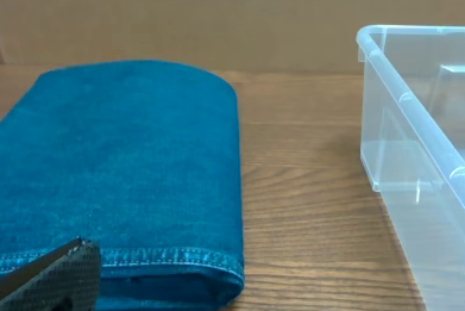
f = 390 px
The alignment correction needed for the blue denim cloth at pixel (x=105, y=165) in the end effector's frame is 139 millimeters left and 87 millimeters down.
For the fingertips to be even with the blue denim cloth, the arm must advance 184 millimeters.
